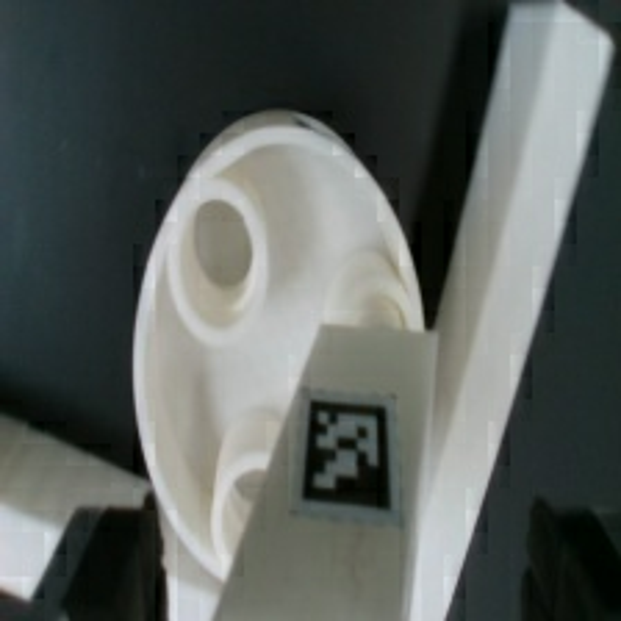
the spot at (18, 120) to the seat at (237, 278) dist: 84mm
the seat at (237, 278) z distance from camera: 167mm
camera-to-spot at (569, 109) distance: 143mm
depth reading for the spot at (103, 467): 183mm
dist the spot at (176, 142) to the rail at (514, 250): 123mm
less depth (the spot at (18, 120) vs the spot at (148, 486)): the spot at (18, 120)
